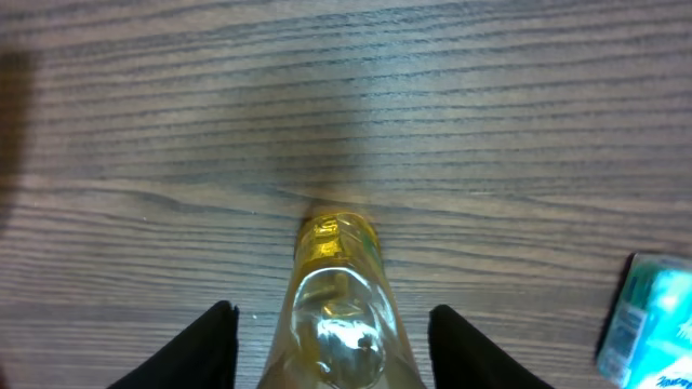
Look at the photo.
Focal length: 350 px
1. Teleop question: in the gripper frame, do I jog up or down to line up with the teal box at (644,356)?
Shift down.
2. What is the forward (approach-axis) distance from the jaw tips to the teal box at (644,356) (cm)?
6.2 centimetres along the approach axis.
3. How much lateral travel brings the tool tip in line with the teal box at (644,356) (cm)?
Approximately 16.1 centimetres to the right.
